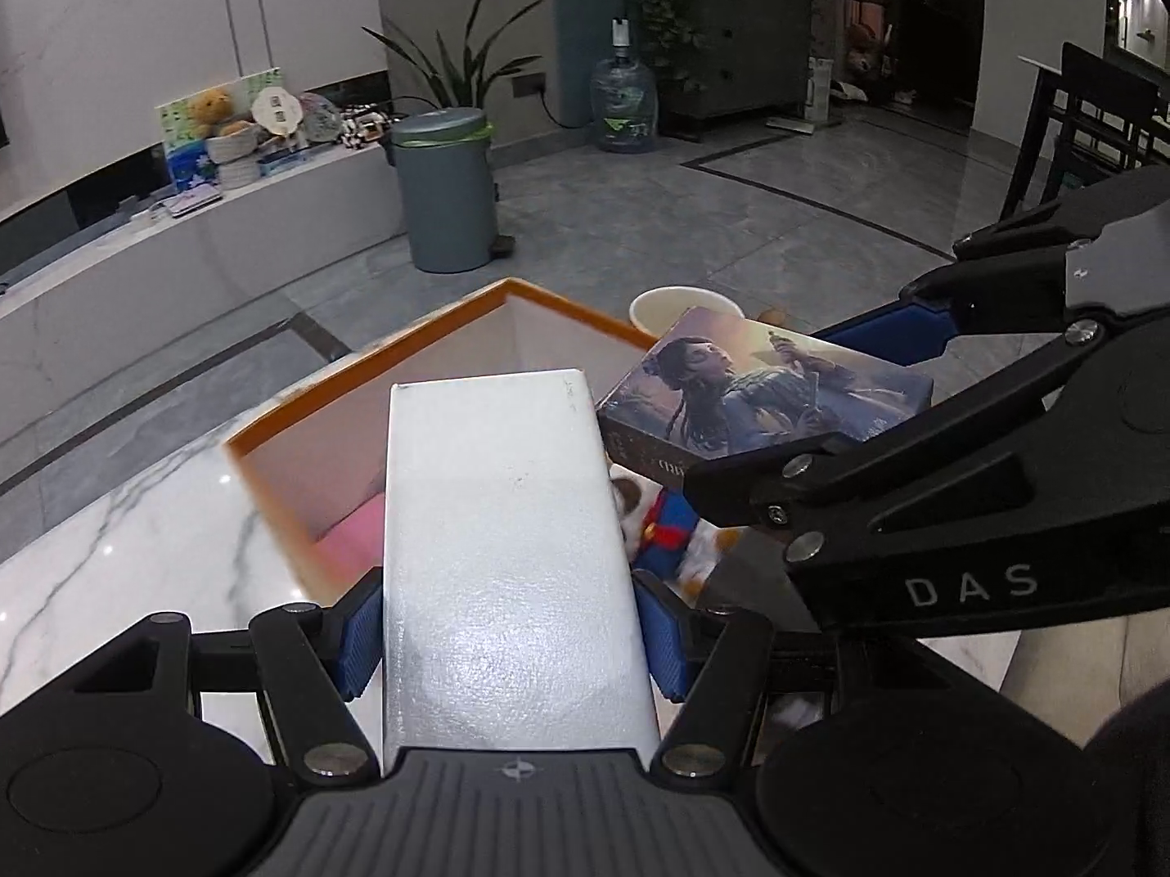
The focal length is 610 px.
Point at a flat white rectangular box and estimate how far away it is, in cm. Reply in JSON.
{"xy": [504, 560], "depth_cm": 12.7}
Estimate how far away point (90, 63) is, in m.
1.02
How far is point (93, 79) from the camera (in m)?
1.05
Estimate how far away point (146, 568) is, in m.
0.35
